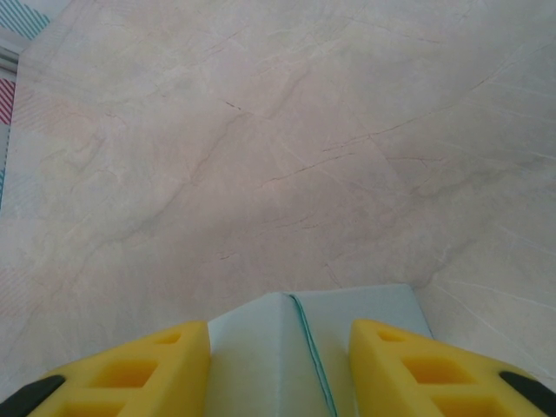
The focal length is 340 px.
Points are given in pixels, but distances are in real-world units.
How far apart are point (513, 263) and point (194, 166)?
220mm

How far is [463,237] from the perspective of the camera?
0.156 m

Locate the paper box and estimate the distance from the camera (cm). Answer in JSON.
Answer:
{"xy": [294, 347], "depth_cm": 8.9}

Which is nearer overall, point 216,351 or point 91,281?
point 216,351

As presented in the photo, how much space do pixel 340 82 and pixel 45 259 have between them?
41.7 cm

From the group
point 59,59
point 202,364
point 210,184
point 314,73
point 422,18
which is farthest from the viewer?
point 59,59

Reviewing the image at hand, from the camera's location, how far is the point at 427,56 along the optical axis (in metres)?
0.176

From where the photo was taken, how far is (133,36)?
0.363 m

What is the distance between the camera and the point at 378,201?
18.2cm

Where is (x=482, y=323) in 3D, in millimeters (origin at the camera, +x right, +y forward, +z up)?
(91, 147, -50)

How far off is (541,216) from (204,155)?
0.216 metres

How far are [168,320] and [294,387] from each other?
8.38 inches

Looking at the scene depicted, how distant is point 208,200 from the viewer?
10.27 inches

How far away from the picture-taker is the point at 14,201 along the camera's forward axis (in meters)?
0.521

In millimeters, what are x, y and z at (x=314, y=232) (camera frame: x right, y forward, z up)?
(24, 203, -13)

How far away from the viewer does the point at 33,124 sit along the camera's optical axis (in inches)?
20.21

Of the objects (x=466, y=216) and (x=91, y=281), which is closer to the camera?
(x=466, y=216)

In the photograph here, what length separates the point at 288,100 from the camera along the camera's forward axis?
22.7cm
